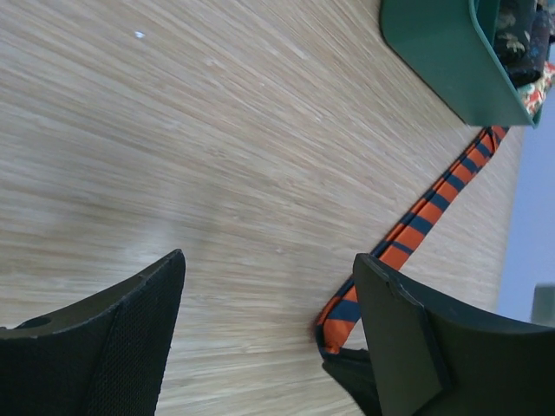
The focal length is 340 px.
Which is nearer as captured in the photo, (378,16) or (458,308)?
(458,308)

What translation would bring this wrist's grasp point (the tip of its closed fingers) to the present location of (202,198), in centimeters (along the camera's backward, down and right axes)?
(-5.6, -2.5, -4.2)

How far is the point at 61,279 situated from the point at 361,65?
0.927ft

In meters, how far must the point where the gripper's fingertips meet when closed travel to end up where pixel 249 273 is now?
0.092

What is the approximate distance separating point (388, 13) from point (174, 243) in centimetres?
27.9

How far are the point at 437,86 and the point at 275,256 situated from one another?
29.1 centimetres

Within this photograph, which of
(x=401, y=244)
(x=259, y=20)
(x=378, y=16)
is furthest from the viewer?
(x=401, y=244)

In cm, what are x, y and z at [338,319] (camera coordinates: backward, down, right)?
(-29.8, 9.6, 5.3)

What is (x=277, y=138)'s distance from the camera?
24.3 cm

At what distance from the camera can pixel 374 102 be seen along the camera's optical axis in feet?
1.067

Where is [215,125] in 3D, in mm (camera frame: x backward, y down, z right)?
(-207, -51, -38)

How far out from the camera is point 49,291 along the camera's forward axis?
0.506 ft

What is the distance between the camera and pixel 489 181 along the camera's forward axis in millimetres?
615

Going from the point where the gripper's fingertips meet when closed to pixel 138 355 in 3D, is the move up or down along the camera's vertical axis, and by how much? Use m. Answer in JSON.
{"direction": "down", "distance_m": 0.022}

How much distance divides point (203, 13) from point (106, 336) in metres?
0.184

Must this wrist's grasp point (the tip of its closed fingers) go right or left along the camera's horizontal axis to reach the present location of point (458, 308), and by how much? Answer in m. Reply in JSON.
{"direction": "right", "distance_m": 0.045}

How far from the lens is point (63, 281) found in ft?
0.517

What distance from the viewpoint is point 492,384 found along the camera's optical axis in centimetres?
6.0

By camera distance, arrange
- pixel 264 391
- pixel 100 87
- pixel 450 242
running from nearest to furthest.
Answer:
pixel 100 87 < pixel 264 391 < pixel 450 242

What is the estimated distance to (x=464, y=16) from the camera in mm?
262

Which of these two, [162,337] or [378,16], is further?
[378,16]

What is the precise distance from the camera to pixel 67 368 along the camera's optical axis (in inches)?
2.42

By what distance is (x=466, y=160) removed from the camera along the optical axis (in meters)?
0.495

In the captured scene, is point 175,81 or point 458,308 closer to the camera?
point 458,308

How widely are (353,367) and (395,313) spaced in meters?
0.170

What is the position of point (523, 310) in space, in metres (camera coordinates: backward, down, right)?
(-0.719, 0.215, 0.523)

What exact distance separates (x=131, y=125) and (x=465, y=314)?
166 mm
